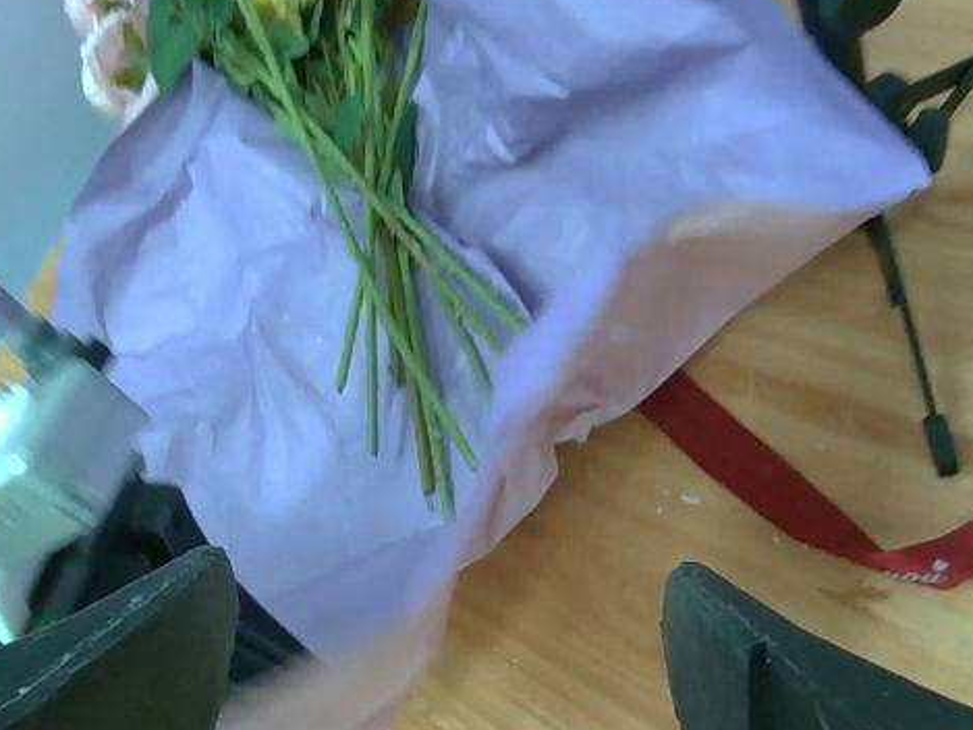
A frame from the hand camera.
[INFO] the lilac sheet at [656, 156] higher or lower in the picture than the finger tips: higher
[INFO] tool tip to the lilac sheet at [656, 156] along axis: 9 in
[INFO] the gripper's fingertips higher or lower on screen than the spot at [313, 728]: higher
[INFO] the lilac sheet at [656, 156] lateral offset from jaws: 3 in to the right
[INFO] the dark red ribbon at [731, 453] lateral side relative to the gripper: right
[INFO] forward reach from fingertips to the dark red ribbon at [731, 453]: 6 in
